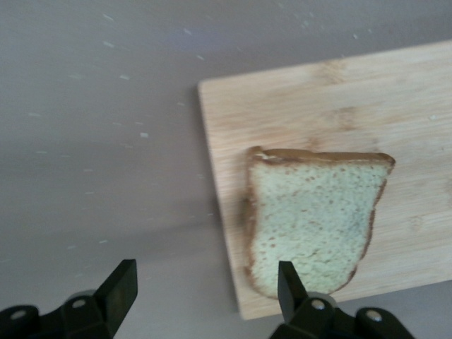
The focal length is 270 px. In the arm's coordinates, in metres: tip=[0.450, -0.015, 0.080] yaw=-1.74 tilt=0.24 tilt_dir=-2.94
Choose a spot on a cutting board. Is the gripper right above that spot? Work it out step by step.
Cutting board: at (385, 102)
Where the gripper would land: (206, 206)
Offset right in the picture ≈ 0.142 m
Offset up in the picture ≈ 0.091 m
Picture right, in the arm's axes = (cos(yaw), sin(yaw)) = (cos(-1.74), sin(-1.74)) = (-0.168, -0.986)
Picture up, in the arm's axes = (-sin(yaw), cos(yaw)) = (0.986, -0.168)
Move = offset right * picture right + offset up * picture up = 0.142 * (-0.168, -0.986) + 0.091 * (0.986, -0.168) = (0.066, -0.155) m
Goal = tip + move = (0.450, -0.015) + (0.066, -0.155) = (0.516, -0.170) m
Length of the move = sqrt(0.066^2 + (-0.155)^2) = 0.168 m
Lined up (within 0.02 m)? 0.168 >= 0.02, so no
